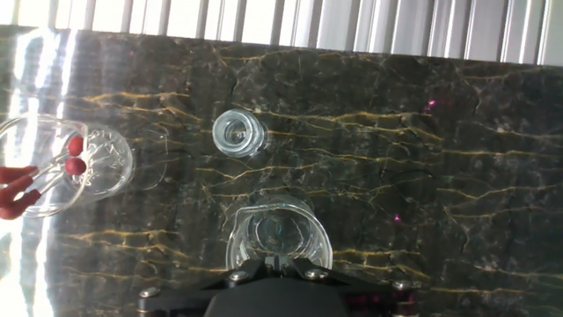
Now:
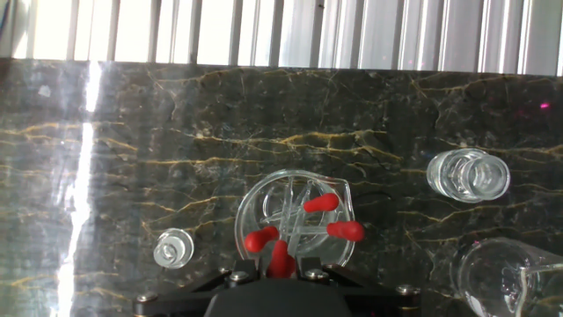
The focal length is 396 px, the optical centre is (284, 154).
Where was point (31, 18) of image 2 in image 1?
out of view
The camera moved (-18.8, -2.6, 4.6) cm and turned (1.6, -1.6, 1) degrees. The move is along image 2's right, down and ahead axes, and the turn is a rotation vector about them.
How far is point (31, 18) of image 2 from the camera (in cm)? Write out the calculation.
Match in image 1: out of view, so can't triangulate
Depth by eye ≈ 38.5 cm
